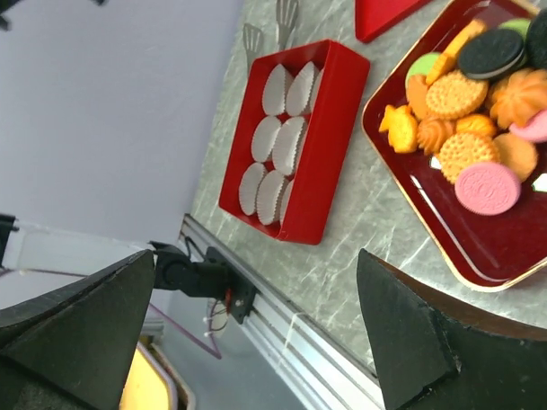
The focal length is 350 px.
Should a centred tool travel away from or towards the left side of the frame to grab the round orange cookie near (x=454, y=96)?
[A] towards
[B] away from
[B] away from

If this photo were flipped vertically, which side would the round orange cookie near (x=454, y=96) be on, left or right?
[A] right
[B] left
[A] right

